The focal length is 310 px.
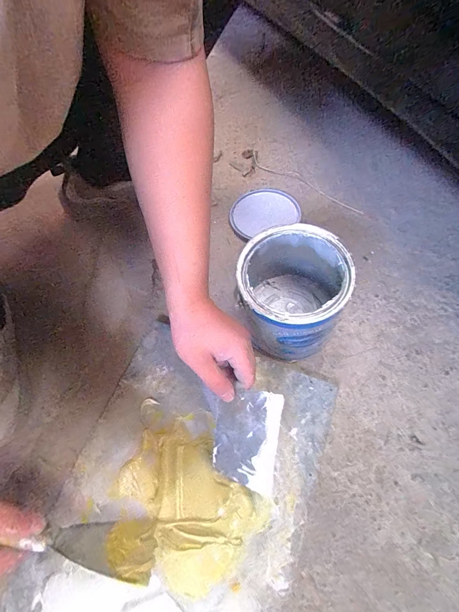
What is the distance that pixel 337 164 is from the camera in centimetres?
74.7

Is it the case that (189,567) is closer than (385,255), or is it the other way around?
(189,567)

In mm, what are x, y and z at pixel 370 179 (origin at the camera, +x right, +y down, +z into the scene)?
(332, -298, 722)

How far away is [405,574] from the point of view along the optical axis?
1.251 feet

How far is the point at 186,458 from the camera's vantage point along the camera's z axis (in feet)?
1.430

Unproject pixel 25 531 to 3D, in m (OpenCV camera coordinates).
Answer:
(-0.196, 0.216, 0.295)

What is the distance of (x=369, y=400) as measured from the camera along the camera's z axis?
1.584 ft

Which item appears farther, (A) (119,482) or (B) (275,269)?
(B) (275,269)

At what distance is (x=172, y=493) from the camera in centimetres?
41.6

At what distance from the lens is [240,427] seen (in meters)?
0.356

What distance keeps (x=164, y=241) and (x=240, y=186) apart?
1.481 ft

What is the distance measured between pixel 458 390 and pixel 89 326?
61.5 cm

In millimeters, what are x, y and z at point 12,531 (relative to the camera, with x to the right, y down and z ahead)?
(-204, 213, 290)

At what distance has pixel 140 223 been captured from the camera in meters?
0.585

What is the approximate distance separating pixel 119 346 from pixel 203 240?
0.944ft

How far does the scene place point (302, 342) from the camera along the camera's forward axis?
0.425m

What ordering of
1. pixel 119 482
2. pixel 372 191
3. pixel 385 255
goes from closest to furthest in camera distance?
pixel 119 482, pixel 385 255, pixel 372 191

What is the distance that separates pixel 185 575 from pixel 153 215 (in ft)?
1.409

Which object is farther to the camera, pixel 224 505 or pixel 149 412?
pixel 149 412

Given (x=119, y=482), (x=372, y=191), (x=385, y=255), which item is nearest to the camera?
(x=119, y=482)

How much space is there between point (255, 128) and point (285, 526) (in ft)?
2.772

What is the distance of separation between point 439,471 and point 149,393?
17.15 inches

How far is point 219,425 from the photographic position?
36.3cm
